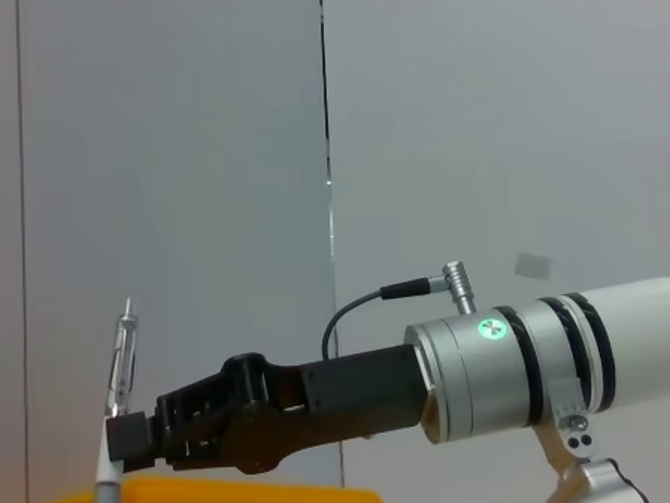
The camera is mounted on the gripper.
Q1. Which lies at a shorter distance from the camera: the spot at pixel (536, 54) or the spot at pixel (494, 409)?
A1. The spot at pixel (494, 409).

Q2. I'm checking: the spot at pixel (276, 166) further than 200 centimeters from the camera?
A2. Nope.

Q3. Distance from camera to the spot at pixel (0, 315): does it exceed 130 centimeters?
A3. Nope.

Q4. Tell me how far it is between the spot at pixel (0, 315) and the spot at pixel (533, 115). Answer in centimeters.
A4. Roughly 51.3 centimeters.

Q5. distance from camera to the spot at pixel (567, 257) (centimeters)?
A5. Roughly 82.4 centimeters.

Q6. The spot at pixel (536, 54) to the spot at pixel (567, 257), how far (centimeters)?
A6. Roughly 18.8 centimeters.

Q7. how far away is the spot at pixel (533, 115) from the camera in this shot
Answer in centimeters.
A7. Roughly 84.1 centimeters.

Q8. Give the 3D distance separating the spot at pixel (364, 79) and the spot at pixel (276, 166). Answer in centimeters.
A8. Roughly 14.6 centimeters.

